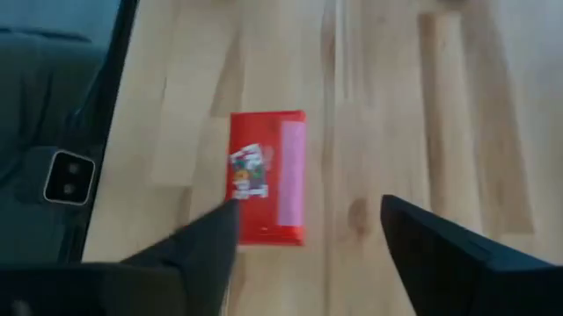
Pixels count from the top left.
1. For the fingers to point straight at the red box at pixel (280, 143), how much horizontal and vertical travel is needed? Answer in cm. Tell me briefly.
I'd say 1.4 centimeters left and 0.9 centimeters up.
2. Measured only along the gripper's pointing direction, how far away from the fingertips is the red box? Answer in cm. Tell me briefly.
It's 5.0 centimeters.
